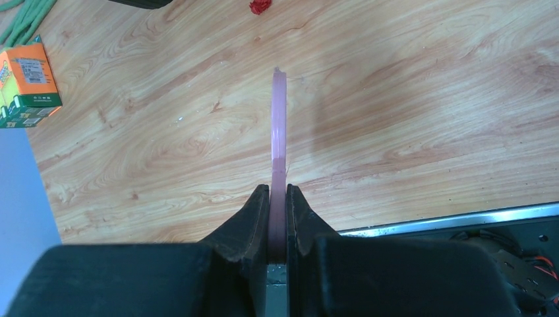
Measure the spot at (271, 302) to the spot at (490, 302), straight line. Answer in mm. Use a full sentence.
From the spot at (271, 302) to the spot at (490, 302) it is 430 millimetres.
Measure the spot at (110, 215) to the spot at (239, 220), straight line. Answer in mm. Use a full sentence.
From the spot at (110, 215) to the spot at (239, 220) it is 598 millimetres.
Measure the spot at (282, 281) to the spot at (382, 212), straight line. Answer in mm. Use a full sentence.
From the spot at (282, 281) to the spot at (382, 212) it is 175 millimetres.
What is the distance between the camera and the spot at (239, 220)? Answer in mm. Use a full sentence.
Looking through the camera, the spot at (239, 220) is about 95 millimetres away.
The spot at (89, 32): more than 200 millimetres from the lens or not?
Yes
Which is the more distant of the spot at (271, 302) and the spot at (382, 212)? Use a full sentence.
Out of the spot at (271, 302) and the spot at (382, 212), the one further from the camera is the spot at (271, 302).
